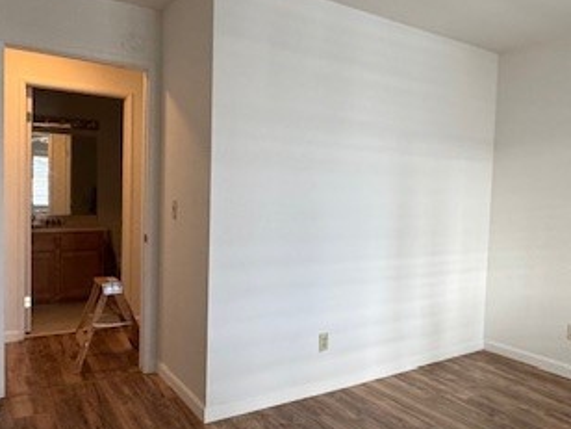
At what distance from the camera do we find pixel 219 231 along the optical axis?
8.84 ft

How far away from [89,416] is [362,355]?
5.56ft

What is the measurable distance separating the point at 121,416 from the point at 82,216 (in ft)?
12.5

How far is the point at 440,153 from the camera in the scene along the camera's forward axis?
142 inches

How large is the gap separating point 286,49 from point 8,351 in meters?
3.07

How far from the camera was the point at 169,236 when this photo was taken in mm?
3222

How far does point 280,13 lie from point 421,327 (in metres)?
2.40

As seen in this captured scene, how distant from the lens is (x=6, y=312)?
4015 mm

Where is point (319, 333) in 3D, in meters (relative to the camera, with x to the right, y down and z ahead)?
(0.23, 0.75, 3.08)

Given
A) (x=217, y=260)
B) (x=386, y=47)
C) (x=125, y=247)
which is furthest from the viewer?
(x=125, y=247)

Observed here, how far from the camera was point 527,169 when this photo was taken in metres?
3.69

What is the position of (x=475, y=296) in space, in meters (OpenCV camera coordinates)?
(1.59, 0.68, 3.93)

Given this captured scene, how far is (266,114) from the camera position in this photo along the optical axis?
2.81 m

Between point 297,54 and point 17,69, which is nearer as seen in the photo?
point 297,54

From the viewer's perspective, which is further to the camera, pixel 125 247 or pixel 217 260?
pixel 125 247

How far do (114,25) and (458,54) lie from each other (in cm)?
246

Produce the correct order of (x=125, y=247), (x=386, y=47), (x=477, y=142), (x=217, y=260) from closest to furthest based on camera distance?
(x=217, y=260), (x=386, y=47), (x=477, y=142), (x=125, y=247)

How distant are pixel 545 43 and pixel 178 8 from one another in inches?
105

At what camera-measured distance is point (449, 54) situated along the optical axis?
3618mm

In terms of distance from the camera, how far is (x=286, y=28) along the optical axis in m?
2.84

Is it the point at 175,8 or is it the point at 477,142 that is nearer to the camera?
the point at 175,8

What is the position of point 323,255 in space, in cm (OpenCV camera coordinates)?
(26, 26, 307)

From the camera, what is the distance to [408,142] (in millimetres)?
3429
